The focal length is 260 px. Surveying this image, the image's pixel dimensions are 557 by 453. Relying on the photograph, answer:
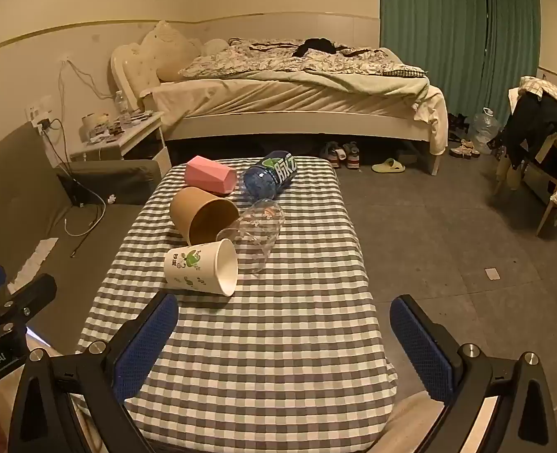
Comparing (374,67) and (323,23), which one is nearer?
(374,67)

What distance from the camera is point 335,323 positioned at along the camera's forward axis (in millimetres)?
281

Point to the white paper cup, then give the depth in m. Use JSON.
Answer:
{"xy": [202, 266], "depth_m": 0.281}

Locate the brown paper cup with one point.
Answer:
(203, 218)

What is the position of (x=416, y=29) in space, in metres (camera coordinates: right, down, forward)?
(1.583, -2.271, 1.956)

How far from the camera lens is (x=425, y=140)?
136.9 centimetres

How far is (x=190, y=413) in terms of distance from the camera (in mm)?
200

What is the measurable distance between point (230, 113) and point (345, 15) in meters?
1.97

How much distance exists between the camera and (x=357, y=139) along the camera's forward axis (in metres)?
1.67

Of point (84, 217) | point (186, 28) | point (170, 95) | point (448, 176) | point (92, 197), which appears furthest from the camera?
point (186, 28)

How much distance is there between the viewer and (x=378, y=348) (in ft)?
0.82

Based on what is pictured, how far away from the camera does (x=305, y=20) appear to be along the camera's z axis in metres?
2.05

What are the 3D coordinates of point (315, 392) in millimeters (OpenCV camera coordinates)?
(37, 170, 220)

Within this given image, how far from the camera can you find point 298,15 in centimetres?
201.6

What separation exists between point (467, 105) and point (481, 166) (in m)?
1.47

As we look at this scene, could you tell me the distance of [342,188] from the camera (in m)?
1.42

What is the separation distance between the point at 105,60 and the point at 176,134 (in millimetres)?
733

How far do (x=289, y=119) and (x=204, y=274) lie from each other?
1.29m

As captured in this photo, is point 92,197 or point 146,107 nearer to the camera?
point 92,197
